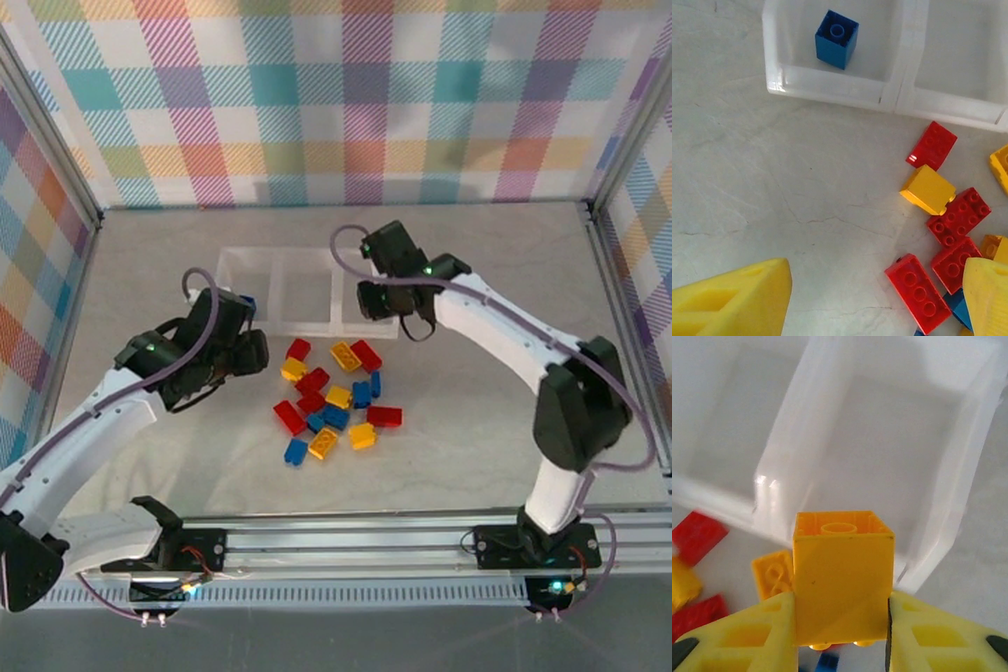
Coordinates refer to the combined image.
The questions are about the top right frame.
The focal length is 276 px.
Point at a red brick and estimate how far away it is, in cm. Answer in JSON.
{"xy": [925, 293], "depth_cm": 25.2}
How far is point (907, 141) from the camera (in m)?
0.30
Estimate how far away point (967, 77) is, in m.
0.32
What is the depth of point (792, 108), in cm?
28.2
